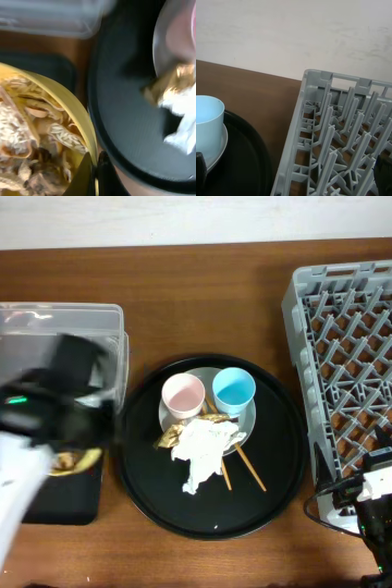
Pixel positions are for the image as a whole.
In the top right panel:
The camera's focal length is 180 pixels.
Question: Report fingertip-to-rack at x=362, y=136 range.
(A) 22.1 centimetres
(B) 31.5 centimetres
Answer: (A)

